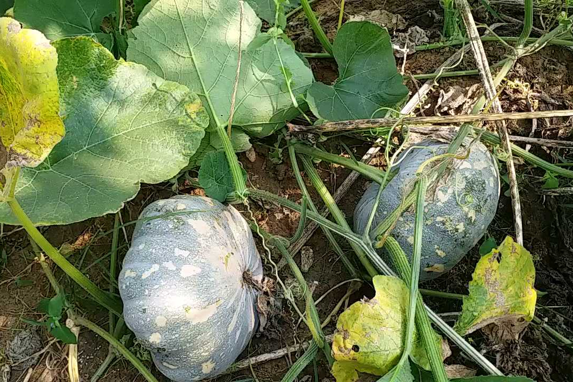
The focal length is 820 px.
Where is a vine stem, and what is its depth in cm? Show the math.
Position in the image: (307, 293)
Edge pixels: (253, 222), (333, 362)
Apparent size = sqrt((333 - 253)^2 + (362 - 222)^2) = 161 px
True size: about 20.5 cm
Distance = focal length * true size / apparent size = 820 * 20.5 / 161 = 104.4 cm
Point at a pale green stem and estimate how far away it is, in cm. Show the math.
Position in the image: (315, 210)
Edge pixels: (288, 145), (353, 276)
Apparent size = sqrt((353 - 288)^2 + (276 - 145)^2) = 146 px
True size: about 20.5 cm
Distance = focal length * true size / apparent size = 820 * 20.5 / 146 = 115.1 cm
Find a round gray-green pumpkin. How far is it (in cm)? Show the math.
Position in the image: (441, 209)
Edge pixels: (359, 233), (498, 173)
Apparent size = sqrt((498 - 359)^2 + (233 - 173)^2) = 151 px
True size: about 19.1 cm
Distance = focal length * true size / apparent size = 820 * 19.1 / 151 = 103.7 cm
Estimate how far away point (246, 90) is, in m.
1.089
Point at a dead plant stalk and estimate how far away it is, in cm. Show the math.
Position in the image: (375, 149)
Edge pixels: (279, 266), (466, 45)
Apparent size = sqrt((466 - 279)^2 + (266 - 45)^2) = 289 px
True size: about 42.2 cm
Distance = focal length * true size / apparent size = 820 * 42.2 / 289 = 119.7 cm
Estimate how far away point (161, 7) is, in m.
1.042
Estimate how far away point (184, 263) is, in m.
0.981
